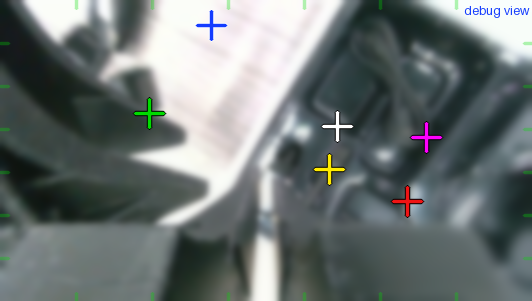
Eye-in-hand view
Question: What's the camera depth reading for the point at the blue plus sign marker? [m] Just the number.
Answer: 0.265

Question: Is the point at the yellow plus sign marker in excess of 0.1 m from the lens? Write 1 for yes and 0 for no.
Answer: 1

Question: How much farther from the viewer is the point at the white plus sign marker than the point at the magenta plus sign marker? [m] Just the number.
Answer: 0.032

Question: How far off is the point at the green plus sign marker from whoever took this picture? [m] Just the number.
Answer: 0.179

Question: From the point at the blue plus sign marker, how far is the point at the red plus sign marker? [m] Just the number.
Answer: 0.234

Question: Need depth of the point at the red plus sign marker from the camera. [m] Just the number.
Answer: 0.194

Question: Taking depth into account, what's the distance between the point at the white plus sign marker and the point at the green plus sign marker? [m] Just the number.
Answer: 0.150

